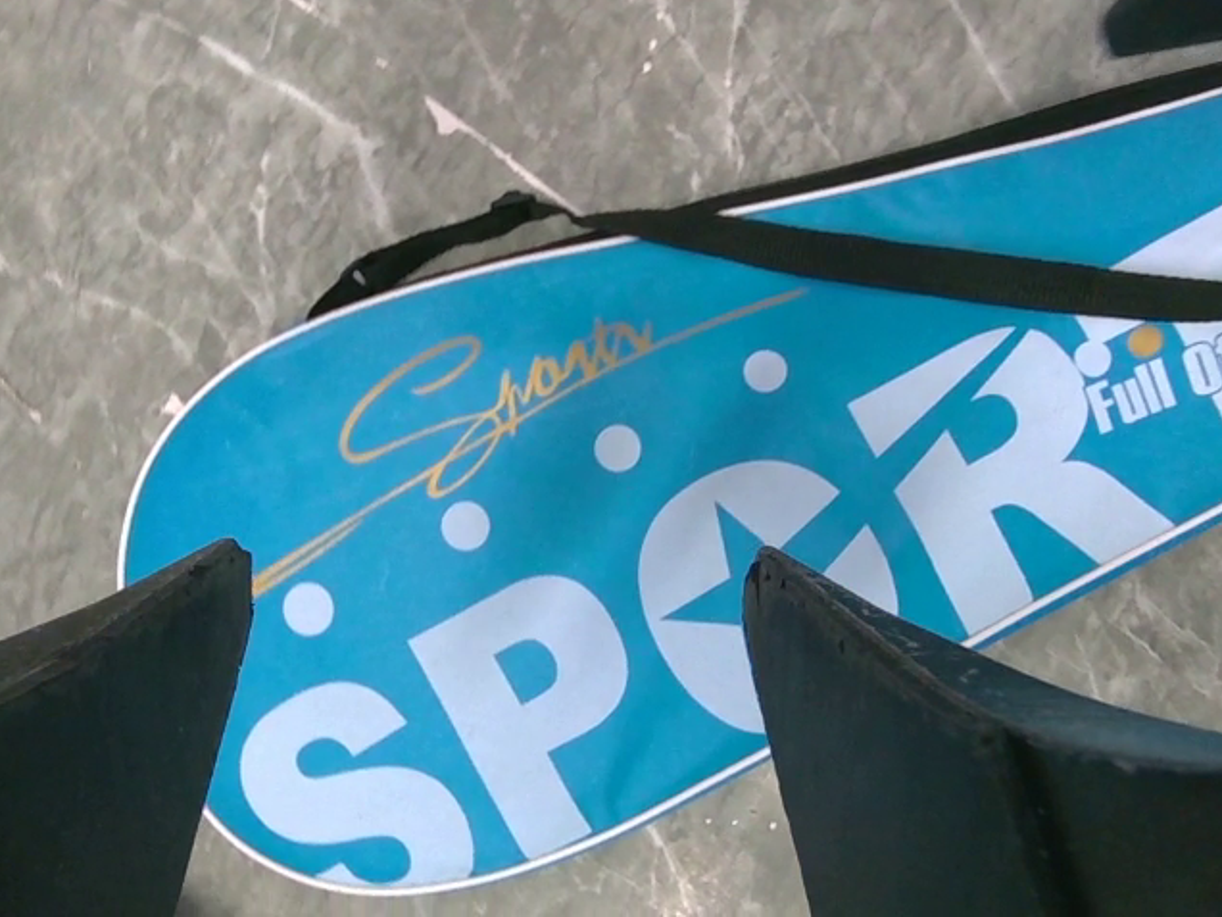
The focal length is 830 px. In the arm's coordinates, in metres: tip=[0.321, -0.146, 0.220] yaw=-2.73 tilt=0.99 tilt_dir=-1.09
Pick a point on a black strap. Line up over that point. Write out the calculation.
Black strap: pixel (961, 273)
Spot straight below the gripper: (567, 552)
Offset right in the image ≈ 0.150 m
Offset up in the image ≈ 0.106 m
Image right, in the arm's axes = (cos(yaw), sin(yaw)) = (cos(-2.73), sin(-2.73)) = (-0.916, -0.400)
Image up, in the arm's axes = (-sin(yaw), cos(yaw)) = (0.400, -0.916)
Move = offset right * image right + offset up * image up = 0.150 * (-0.916, -0.400) + 0.106 * (0.400, -0.916) = (-0.095, -0.157) m
Target = tip + move = (0.321, -0.146) + (-0.095, -0.157) = (0.226, -0.303) m
Distance to move = sqrt((-0.095)^2 + (-0.157)^2) = 0.184 m
Lined up already (within 0.02 m)? 0.184 >= 0.02, so no
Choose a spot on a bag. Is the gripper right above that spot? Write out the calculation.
Bag: pixel (807, 368)
Spot straight below the gripper: (567, 552)
Offset right in the image ≈ 0.092 m
Offset up in the image ≈ 0.070 m
Image right, in the arm's axes = (cos(yaw), sin(yaw)) = (cos(-2.73), sin(-2.73)) = (-0.916, -0.400)
Image up, in the arm's axes = (-sin(yaw), cos(yaw)) = (0.400, -0.916)
Move = offset right * image right + offset up * image up = 0.092 * (-0.916, -0.400) + 0.070 * (0.400, -0.916) = (-0.056, -0.101) m
Target = tip + move = (0.321, -0.146) + (-0.056, -0.101) = (0.265, -0.247) m
Distance to move = sqrt((-0.056)^2 + (-0.101)^2) = 0.115 m
Lined up (within 0.02 m)? 0.115 >= 0.02, so no
